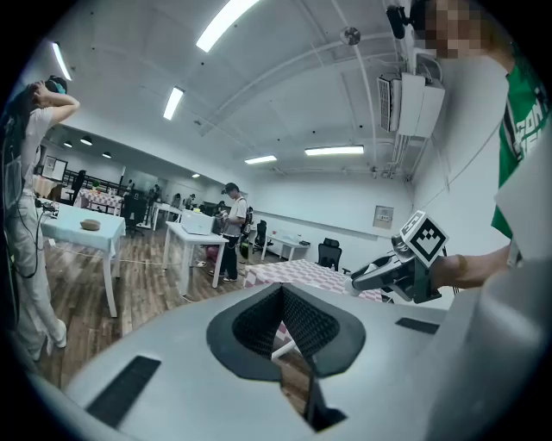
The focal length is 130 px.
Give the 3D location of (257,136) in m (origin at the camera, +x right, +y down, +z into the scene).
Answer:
(-0.564, -2.347, 3.260)

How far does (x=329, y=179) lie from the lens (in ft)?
12.053

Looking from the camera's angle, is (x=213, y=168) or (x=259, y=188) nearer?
(x=213, y=168)

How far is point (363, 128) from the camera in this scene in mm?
2026

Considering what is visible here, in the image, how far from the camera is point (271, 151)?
380.6 centimetres

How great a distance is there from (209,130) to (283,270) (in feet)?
14.012

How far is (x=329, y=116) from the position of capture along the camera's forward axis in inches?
81.33

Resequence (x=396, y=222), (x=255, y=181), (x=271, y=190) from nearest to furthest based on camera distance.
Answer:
(x=396, y=222), (x=271, y=190), (x=255, y=181)

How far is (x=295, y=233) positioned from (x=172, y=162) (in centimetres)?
420.4

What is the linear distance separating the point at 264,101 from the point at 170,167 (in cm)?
414.7

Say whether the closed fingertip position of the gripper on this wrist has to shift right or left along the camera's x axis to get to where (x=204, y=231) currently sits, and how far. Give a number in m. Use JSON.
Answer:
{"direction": "left", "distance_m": 0.937}

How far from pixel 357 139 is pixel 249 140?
9.561 ft

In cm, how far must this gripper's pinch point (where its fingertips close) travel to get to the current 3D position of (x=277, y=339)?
135.1

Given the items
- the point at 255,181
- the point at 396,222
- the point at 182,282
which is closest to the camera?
the point at 182,282

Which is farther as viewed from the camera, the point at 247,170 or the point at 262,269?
the point at 247,170

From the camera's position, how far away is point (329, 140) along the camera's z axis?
8.804ft

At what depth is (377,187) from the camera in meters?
2.883

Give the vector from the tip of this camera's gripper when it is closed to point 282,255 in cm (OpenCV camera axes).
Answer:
(15.0, 109.9, 402.0)

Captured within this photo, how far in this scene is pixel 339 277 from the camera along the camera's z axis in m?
1.227

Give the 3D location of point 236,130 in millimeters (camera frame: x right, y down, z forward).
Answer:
(-1147, -2525, 3148)

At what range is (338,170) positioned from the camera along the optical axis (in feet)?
11.013

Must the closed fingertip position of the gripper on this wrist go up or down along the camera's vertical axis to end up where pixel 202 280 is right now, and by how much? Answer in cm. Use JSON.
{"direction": "down", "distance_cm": 87.6}

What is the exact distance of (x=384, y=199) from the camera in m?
2.753

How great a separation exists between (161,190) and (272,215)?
14.352 feet

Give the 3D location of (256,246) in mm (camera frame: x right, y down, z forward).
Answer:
(-739, 947, 4495)

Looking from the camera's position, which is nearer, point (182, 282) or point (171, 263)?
point (182, 282)

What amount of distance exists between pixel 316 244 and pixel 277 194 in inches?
89.07
